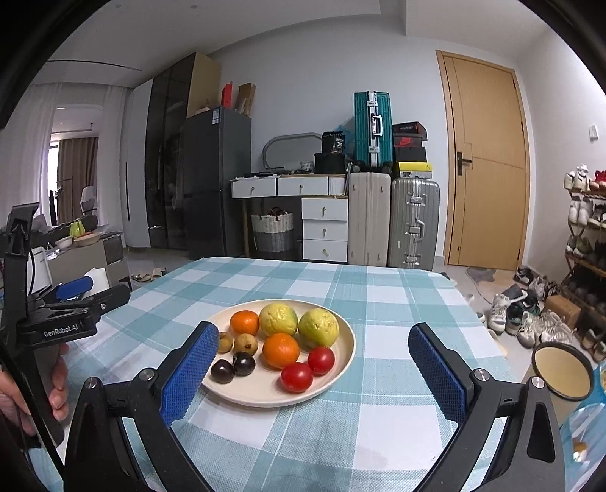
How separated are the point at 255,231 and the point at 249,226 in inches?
9.15

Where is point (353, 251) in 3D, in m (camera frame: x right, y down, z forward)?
(0.302, -0.076, 1.729)

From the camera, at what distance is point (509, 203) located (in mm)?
1686

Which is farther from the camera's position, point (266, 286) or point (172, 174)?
point (172, 174)

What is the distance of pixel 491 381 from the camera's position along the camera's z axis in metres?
0.055

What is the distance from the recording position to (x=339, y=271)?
1.812ft

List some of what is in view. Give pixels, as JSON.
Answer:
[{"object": "plate", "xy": [341, 363]}]

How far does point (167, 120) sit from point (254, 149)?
120.0 centimetres

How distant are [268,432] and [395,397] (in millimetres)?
128

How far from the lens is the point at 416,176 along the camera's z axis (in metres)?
1.564

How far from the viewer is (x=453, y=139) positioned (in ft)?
5.550

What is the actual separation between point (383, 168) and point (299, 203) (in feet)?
2.578

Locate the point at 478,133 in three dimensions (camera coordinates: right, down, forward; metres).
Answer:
(1.615, -1.260, 1.592)

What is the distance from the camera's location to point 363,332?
1.032 feet

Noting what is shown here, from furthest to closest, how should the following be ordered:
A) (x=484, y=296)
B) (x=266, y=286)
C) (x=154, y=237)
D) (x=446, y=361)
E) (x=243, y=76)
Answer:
(x=154, y=237)
(x=243, y=76)
(x=484, y=296)
(x=266, y=286)
(x=446, y=361)

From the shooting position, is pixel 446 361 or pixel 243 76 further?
pixel 243 76

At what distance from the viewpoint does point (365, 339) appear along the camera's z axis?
0.979 ft

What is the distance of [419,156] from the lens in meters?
1.525
